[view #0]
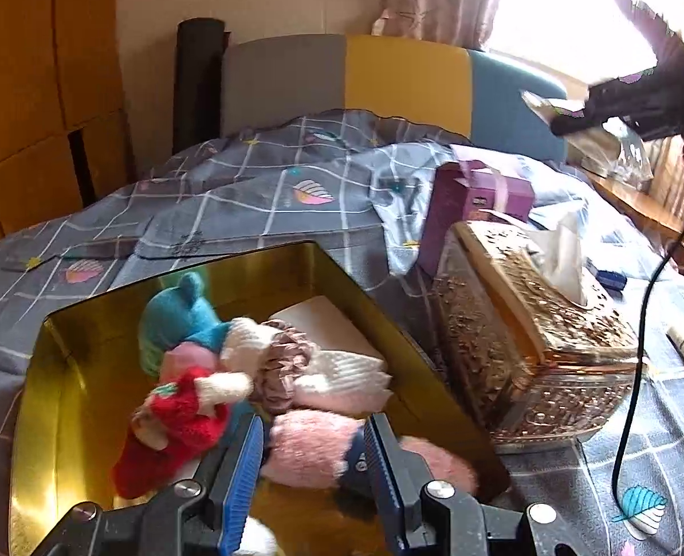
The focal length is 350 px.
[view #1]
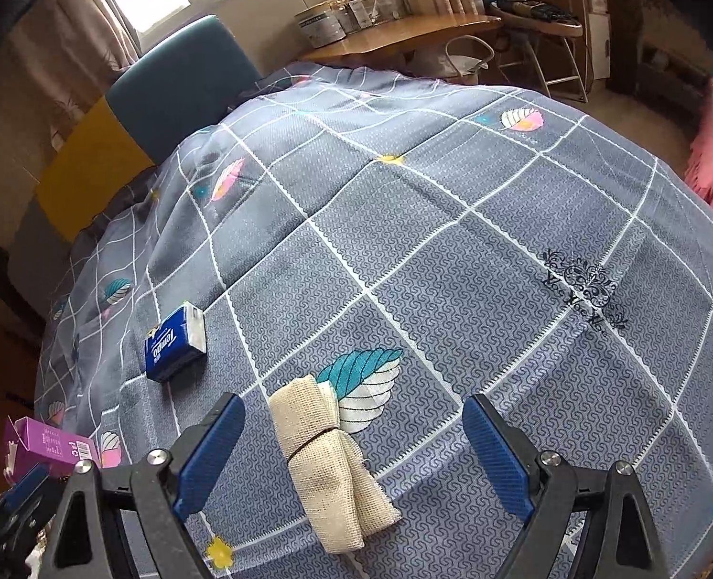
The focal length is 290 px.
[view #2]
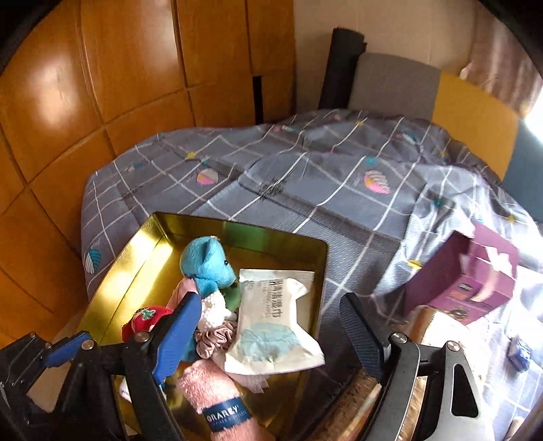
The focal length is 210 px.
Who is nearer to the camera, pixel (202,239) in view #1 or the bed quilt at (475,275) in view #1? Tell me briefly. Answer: Looks like the bed quilt at (475,275) in view #1.
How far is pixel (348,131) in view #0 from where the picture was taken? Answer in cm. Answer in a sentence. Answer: It's 87.8 centimeters away.
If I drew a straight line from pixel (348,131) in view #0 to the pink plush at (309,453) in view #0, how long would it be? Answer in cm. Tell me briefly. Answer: Best guess: 85.9 centimeters.
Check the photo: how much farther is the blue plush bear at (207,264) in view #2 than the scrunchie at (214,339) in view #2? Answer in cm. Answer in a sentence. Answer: It's 5.2 centimeters deeper.
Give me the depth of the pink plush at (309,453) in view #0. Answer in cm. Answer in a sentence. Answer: The depth is 16.6 centimeters.
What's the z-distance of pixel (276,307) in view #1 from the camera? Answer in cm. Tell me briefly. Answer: About 23.4 centimeters.
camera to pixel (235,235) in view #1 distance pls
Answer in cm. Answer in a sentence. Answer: The camera is 29.7 centimeters from pixel (235,235) in view #1.
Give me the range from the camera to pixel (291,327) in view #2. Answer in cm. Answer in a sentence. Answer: The depth is 16.2 centimeters.
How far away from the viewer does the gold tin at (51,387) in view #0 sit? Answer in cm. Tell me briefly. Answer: Approximately 21.3 centimeters.
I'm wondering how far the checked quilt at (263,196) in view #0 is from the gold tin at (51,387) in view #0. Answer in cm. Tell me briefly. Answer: Roughly 40.1 centimeters in a straight line.
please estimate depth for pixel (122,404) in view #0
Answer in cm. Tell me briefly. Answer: 23.0 centimeters.
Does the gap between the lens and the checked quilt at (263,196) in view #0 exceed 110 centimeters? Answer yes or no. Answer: No.
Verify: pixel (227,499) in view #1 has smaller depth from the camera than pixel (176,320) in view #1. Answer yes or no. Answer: Yes.
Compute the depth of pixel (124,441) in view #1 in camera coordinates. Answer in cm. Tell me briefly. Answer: Roughly 21.9 centimeters.
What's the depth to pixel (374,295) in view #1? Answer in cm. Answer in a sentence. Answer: The depth is 20.7 centimeters.
